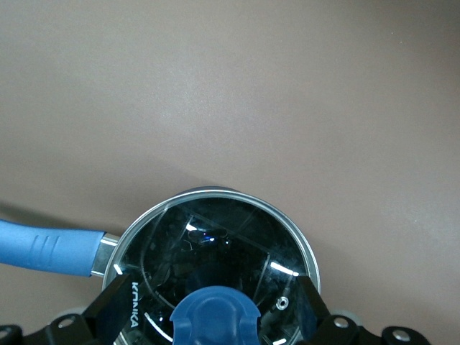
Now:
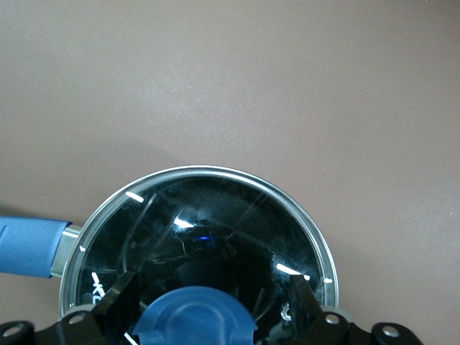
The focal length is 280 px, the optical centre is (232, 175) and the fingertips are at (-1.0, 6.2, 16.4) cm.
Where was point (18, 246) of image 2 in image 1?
[67, 252]
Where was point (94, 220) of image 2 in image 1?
[129, 232]
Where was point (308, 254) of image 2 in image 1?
[298, 259]
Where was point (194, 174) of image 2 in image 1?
[207, 196]
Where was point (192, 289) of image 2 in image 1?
[211, 287]
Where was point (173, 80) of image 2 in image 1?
[184, 105]
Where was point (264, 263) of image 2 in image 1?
[262, 264]
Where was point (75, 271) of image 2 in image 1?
[114, 271]
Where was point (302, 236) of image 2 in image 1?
[293, 243]
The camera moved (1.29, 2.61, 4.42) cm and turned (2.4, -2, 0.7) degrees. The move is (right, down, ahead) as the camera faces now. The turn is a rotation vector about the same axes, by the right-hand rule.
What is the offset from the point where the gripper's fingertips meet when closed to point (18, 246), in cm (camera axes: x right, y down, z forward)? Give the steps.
Same point in image 1: (67, 252)
Lens distortion: small
With the camera's turn undone = (67, 252) rotated by (-2.4, 2, -0.7) degrees = (79, 265)
Shift in x = 79 - 18 = 61 px
Pixels from centre = 79 - 232 = -153 px
Depth = (focal length * move right - pixels from centre * move ahead) / shift = (280 * 1.29 - (-153) * 4.42) / 61 = (361.2 - (-676.26)) / 61 = 1037.46 / 61 = 17.0 cm
Right of the camera: about -13.2 cm
Down from the camera: about 4.4 cm
Offset = (right, down, depth) - fingertips = (-13.2, 4.4, 17.0) - (-1.0, 6.2, 16.4) = (-12.2, -1.8, 0.6) cm
Would closing now pinch that exact spot? no
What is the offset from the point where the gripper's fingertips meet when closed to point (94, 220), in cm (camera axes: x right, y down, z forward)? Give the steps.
Same point in image 1: (129, 232)
Lens distortion: small
With the camera's turn undone = (129, 232) rotated by (-2.4, 2, -0.7) degrees = (140, 245)
Shift in x = 140 - 94 = 46 px
Pixels from centre = 140 - 232 = -92 px
Depth = (focal length * move right - pixels from centre * move ahead) / shift = (280 * 1.29 - (-92) * 4.42) / 46 = (361.2 - (-406.64)) / 46 = 767.84 / 46 = 16.7 cm
Right of the camera = (x - centre x) * depth / focal length = (94 - 232) * 16.7 / 280 = -8.2 cm
Down from the camera = (y - centre y) * depth / focal length = (220 - 175) * 16.7 / 280 = 2.7 cm
Offset = (right, down, depth) - fingertips = (-8.2, 2.7, 16.7) - (-1.0, 6.2, 16.4) = (-7.2, -3.5, 0.3) cm
Would closing now pinch that exact spot? no
